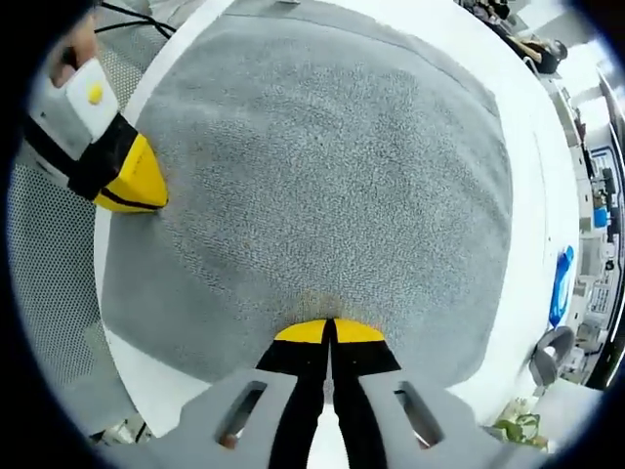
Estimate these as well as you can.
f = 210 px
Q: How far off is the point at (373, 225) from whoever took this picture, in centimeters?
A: roughly 12.4 centimeters
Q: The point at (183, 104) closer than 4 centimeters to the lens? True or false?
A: false
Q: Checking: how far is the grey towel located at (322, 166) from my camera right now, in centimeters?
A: roughly 11.9 centimeters
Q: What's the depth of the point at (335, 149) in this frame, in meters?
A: roughly 0.121 meters
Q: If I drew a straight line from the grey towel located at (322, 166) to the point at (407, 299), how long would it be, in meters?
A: roughly 0.105 meters
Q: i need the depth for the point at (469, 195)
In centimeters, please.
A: roughly 14.4 centimeters
